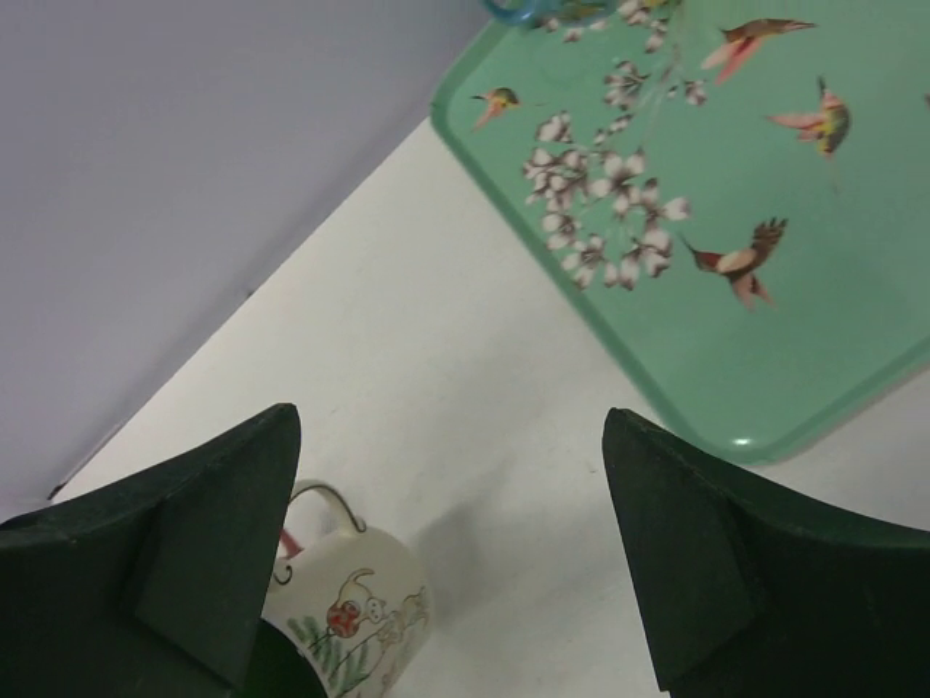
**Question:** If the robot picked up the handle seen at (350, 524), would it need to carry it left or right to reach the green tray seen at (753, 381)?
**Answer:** Right

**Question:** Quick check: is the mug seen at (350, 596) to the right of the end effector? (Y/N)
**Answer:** N

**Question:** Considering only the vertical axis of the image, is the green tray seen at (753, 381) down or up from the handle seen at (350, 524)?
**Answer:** Up

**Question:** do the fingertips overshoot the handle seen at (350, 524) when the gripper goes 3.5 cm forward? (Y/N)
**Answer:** N

